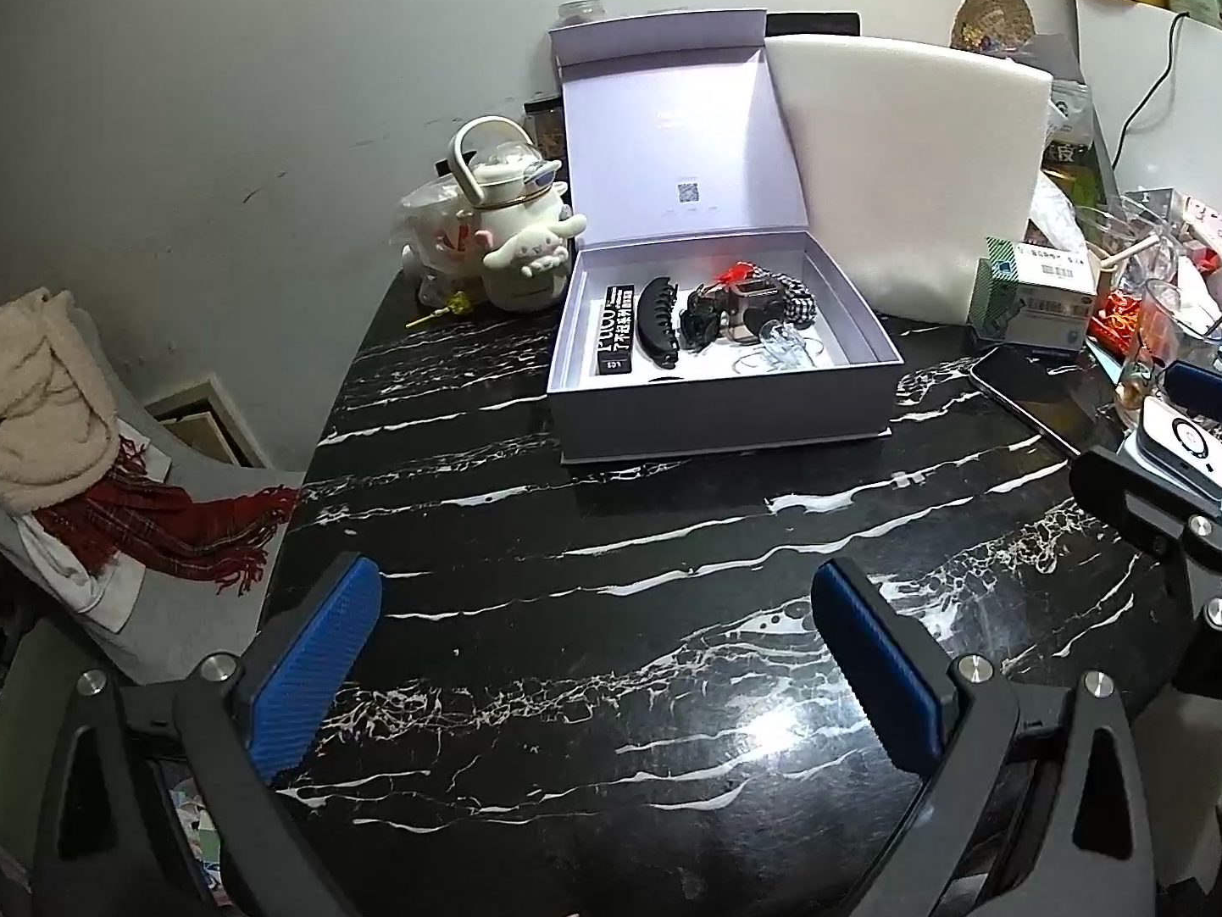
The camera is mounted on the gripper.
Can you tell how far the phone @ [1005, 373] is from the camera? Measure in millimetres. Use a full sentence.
The phone @ [1005, 373] has a depth from the camera of 316 millimetres.
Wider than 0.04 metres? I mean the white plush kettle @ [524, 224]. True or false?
true
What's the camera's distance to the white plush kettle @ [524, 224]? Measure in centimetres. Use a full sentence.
In this image, the depth of the white plush kettle @ [524, 224] is roughly 44.4 centimetres.
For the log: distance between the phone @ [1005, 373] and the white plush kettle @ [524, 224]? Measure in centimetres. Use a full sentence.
The distance of the phone @ [1005, 373] from the white plush kettle @ [524, 224] is about 43.0 centimetres.
